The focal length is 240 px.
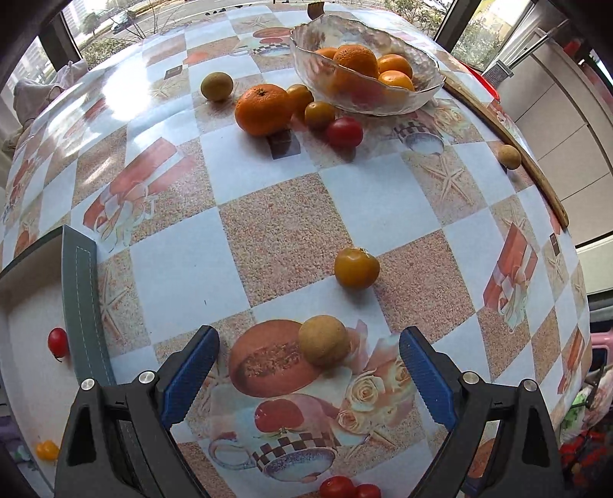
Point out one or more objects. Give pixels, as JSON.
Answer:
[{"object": "glass bowl", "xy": [367, 82]}]

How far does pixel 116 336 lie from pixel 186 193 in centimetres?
10.2

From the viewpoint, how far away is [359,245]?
0.437 ft

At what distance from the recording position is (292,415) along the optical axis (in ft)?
0.357

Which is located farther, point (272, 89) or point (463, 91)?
point (463, 91)

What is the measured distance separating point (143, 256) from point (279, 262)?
0.085 meters

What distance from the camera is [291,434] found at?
10.6cm

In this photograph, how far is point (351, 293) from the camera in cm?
12.7

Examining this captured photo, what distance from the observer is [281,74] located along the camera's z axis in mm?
163

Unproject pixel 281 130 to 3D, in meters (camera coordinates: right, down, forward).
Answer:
(-0.019, -0.092, 0.147)

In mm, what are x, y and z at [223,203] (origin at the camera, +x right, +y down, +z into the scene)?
(-51, -35, 131)

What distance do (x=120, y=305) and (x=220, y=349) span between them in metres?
0.072

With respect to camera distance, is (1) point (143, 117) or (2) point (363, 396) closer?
(2) point (363, 396)

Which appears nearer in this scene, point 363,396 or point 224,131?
point 363,396

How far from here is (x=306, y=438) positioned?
0.106 meters

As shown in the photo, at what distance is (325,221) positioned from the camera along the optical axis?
134 mm

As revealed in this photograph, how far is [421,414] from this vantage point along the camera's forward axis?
0.373 feet
